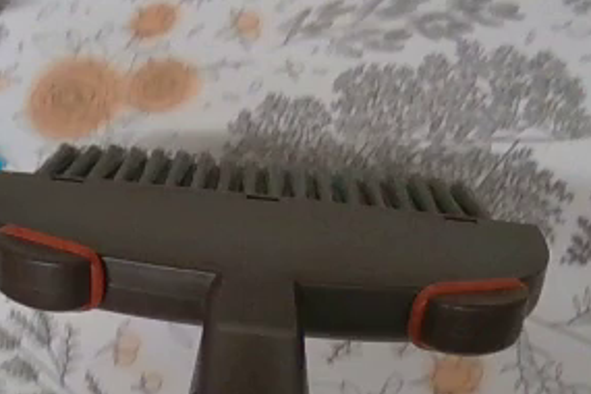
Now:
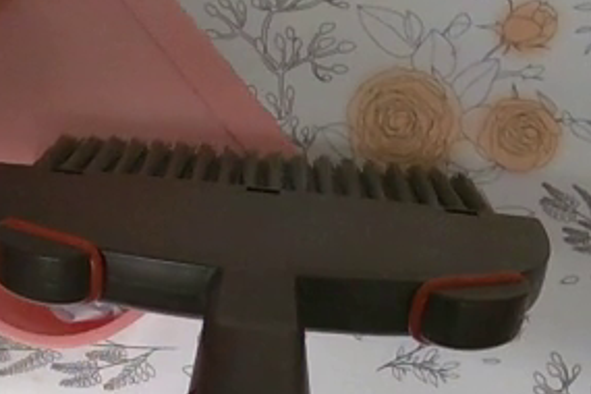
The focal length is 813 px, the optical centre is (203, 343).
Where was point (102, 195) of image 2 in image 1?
moved
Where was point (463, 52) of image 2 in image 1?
out of view
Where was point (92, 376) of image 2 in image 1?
out of view
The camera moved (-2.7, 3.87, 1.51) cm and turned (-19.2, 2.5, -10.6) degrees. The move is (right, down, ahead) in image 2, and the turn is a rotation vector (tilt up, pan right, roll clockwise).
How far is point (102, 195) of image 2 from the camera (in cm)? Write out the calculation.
In image 1: it moved, so can't triangulate
Depth ≈ 20.1 cm
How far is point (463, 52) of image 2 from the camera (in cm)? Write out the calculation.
In image 1: out of view, so can't triangulate
Depth ≈ 28.6 cm
